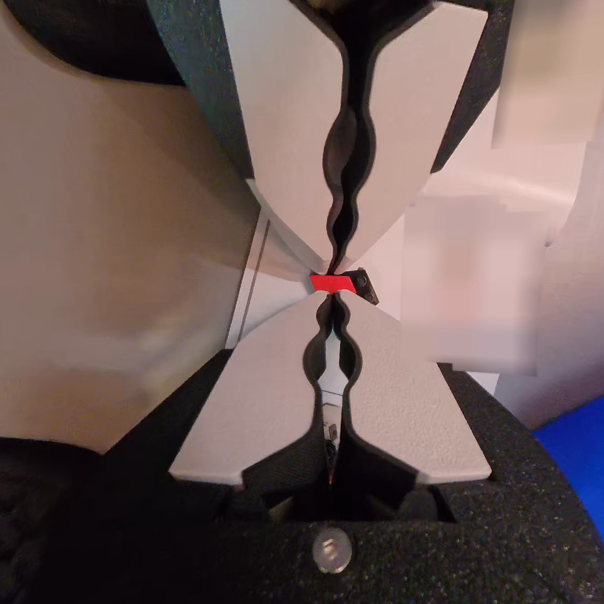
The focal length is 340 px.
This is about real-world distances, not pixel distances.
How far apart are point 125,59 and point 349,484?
204mm

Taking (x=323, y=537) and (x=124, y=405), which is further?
(x=124, y=405)

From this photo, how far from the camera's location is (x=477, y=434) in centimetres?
6.6

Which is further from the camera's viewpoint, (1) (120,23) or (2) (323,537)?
(1) (120,23)

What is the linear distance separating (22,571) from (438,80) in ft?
0.784

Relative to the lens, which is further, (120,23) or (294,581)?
(120,23)

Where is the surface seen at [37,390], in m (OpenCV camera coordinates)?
(-0.119, 0.042, 0.168)

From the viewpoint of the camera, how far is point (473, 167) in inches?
5.75

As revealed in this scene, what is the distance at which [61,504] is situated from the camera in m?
0.150

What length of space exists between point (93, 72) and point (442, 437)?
195 millimetres

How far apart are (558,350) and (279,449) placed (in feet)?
0.486

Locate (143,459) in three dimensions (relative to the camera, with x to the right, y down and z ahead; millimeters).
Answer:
(-30, 31, 69)

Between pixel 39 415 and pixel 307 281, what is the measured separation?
0.139 meters

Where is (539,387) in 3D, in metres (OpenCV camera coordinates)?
(0.114, 0.041, 0.145)

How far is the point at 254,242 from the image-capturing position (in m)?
0.156

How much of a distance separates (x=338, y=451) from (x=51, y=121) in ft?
0.633

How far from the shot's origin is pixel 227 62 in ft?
0.269

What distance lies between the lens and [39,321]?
16.7 centimetres

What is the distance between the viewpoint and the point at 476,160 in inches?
5.74

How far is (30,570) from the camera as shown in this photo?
0.150 m

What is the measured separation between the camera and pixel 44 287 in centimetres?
16.6
